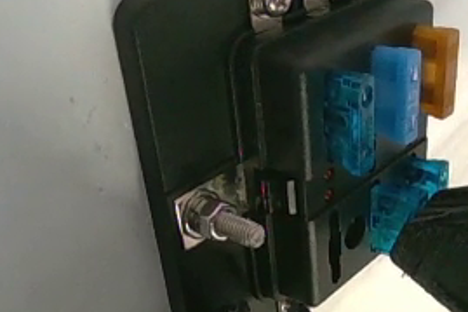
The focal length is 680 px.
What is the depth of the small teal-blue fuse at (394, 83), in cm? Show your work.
Real size ≈ 1.7 cm
Edge pixels: (392, 139), (397, 47)
Size in the image = √((397 − 392)² + (139 − 47)²) = 92 px
Depth = focal length × real size ÷ size in the image = 680 × 1.7 ÷ 92 = 12.6 cm
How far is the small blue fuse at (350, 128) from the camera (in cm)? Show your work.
Real size ≈ 1.9 cm
Edge pixels: (350, 72), (350, 173)
Size in the image = 173 − 72 = 101 px
Depth = focal length × real size ÷ size in the image = 680 × 1.9 ÷ 101 = 12.8 cm
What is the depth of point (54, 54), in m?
0.105
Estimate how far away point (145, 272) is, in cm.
13.6
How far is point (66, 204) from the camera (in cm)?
11.6
